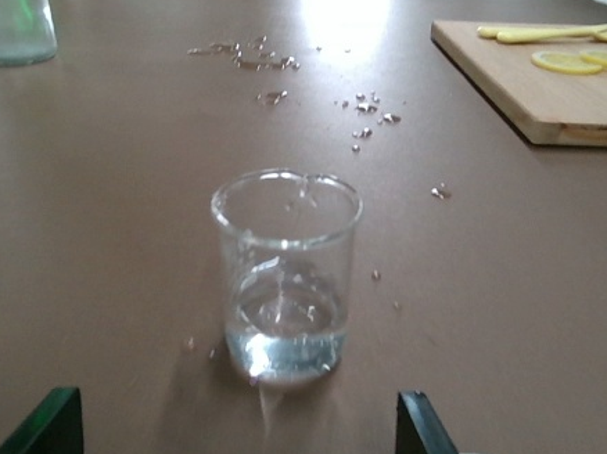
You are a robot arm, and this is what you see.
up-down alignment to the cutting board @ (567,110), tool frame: 0.104 m up
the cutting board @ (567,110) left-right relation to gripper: right
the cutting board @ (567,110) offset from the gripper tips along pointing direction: 0.220 m
